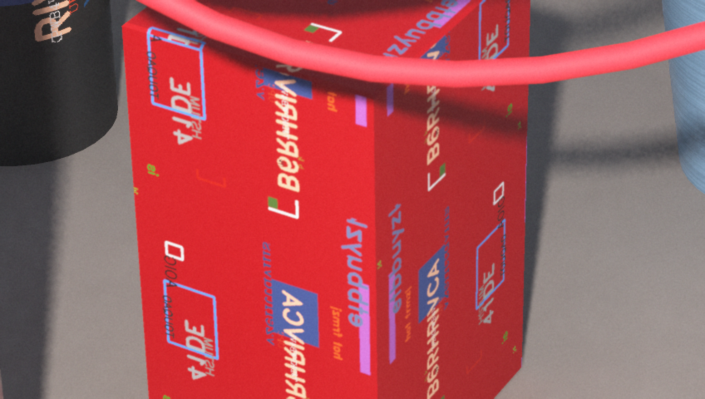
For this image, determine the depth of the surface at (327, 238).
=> 63.0 cm.
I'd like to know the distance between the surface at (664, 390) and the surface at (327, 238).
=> 13.0 cm.
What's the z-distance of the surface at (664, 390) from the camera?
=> 71.6 cm.
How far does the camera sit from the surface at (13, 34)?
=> 78.8 cm.
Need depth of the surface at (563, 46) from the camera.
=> 86.7 cm.
